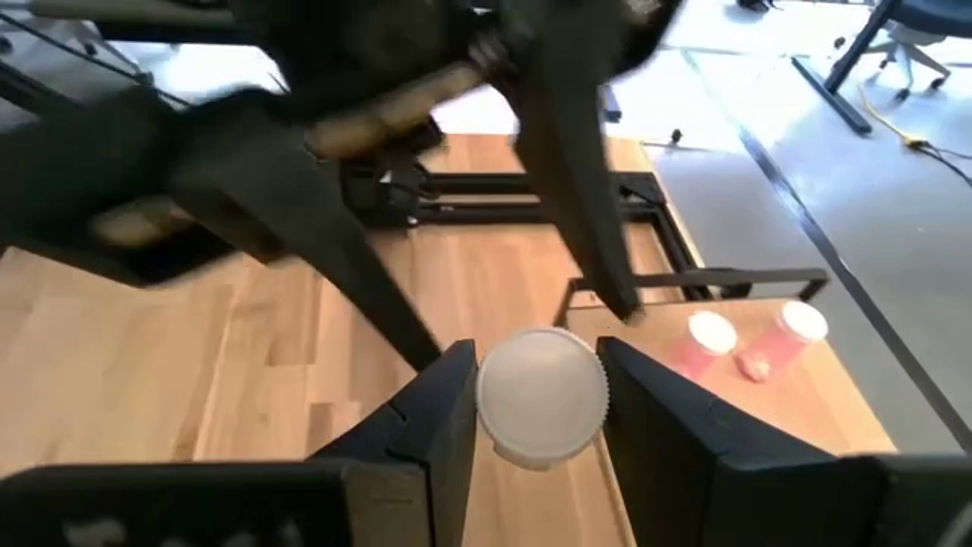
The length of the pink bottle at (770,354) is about 6.6 cm.
